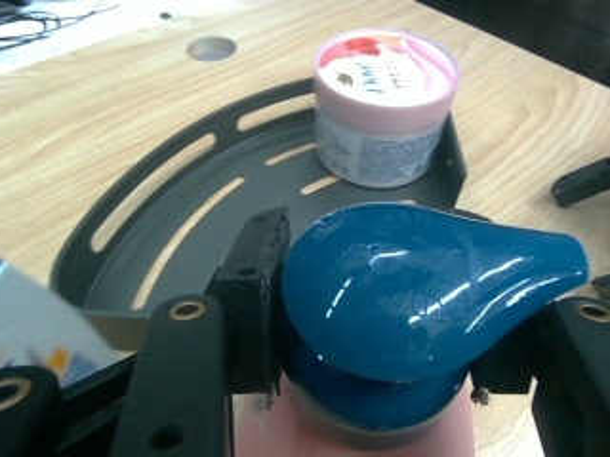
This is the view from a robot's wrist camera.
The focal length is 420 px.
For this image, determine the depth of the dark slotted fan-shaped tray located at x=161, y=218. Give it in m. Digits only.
0.280
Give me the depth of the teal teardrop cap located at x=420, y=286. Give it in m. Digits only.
0.073
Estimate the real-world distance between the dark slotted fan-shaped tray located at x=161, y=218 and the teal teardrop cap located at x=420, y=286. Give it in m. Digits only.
0.238
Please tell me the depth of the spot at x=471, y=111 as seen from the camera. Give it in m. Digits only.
0.357
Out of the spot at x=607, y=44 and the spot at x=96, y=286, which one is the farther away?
spot at x=607, y=44
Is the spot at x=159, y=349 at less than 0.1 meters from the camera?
Yes
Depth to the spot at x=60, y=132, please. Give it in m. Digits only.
0.341
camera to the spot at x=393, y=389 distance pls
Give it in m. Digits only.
0.075
